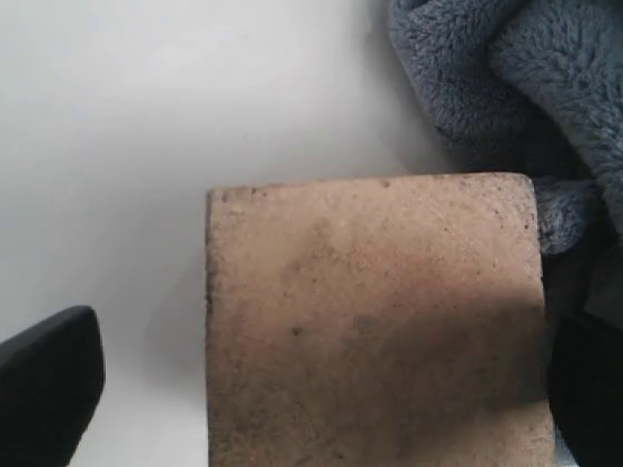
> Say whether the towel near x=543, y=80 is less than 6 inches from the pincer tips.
Yes
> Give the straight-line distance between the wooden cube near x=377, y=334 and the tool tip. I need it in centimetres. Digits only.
1.5
